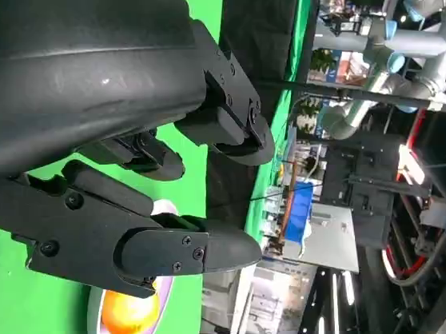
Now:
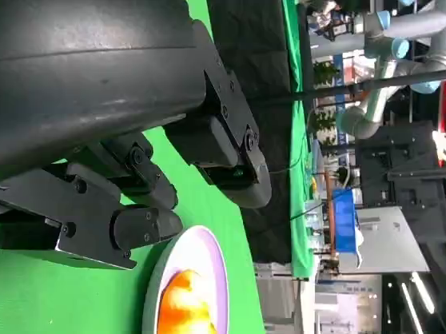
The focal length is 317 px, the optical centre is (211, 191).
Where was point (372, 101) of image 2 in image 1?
[355, 107]
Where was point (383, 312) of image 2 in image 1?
[310, 295]
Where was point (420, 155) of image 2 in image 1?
[382, 166]
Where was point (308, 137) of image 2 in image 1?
[288, 124]
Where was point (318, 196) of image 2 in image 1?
[282, 181]
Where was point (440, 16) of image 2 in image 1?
[440, 41]
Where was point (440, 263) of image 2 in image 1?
[370, 263]
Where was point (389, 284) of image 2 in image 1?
[322, 273]
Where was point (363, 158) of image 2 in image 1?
[332, 157]
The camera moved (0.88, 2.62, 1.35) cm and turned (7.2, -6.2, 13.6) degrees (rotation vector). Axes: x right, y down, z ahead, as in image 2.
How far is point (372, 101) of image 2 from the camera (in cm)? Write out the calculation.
Match in image 1: (355, 107)
Lens distortion: small
With the camera's turn undone = (355, 107) rotated by (-7.2, 6.2, -13.6) degrees = (373, 109)
Disparity in y = 109 - 101 = 8 px, too small to triangulate
Depth ≈ 146.5 cm
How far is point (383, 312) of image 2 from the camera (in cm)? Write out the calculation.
Match in image 1: (310, 295)
Lens distortion: small
With the camera's turn undone = (310, 295) rotated by (-7.2, 6.2, -13.6) degrees = (384, 313)
Disparity in x = 384 - 383 = 1 px, too small to triangulate
Depth ≈ 488.3 cm
